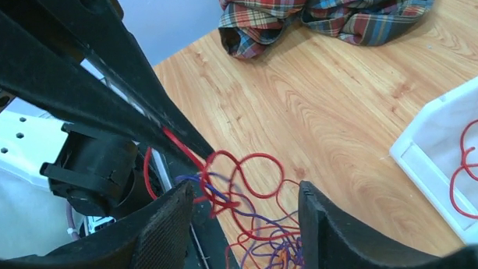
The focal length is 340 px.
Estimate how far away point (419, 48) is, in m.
0.452
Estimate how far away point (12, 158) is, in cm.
30.5
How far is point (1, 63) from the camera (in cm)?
9.2
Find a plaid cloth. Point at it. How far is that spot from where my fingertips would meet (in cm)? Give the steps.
Where the fingertips would meet: pixel (246, 189), depth ≈ 14.9 cm
Plaid cloth: pixel (360, 1), depth ≈ 46.0 cm
Forward = object depth - fingertip depth = 46.0 - 14.9 = 31.1 cm
Right of the fingertips ≈ 14.5 cm
Down from the fingertips ≈ -21.9 cm
Distance = √(forward² + right² + down²) = √(31.1² + 14.5² + (-21.9)²) = 40.7 cm
